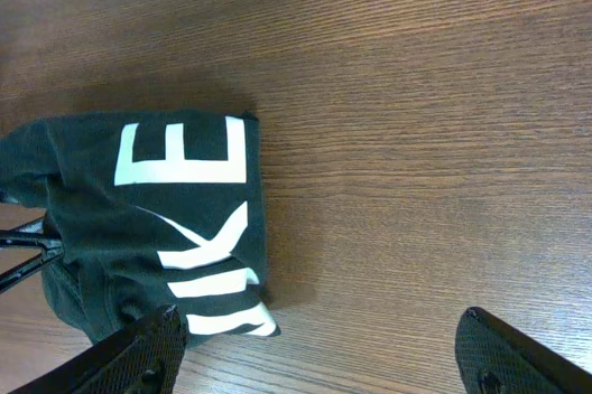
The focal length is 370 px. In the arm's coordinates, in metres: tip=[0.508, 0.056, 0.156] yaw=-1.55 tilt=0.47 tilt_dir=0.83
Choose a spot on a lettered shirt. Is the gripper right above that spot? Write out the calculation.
Lettered shirt: at (166, 215)
Going straight down, the gripper lands at: (404, 218)
Offset right in the picture ≈ -0.132 m
Offset up in the picture ≈ 0.006 m
Picture right, in the arm's axes = (cos(yaw), sin(yaw)) = (cos(-1.55), sin(-1.55)) = (0.021, -1.000)
Picture up, in the arm's axes = (-sin(yaw), cos(yaw)) = (1.000, 0.021)
Move = offset right × picture right + offset up × picture up = -0.132 × (0.021, -1.000) + 0.006 × (1.000, 0.021) = (0.003, 0.132) m
New position = tip + move = (0.508, 0.056) + (0.003, 0.132) = (0.511, 0.188) m
Length of the move = √(0.003² + 0.132²) = 0.132 m
Lined up (within 0.02 m)? 0.132 ≥ 0.02, so no
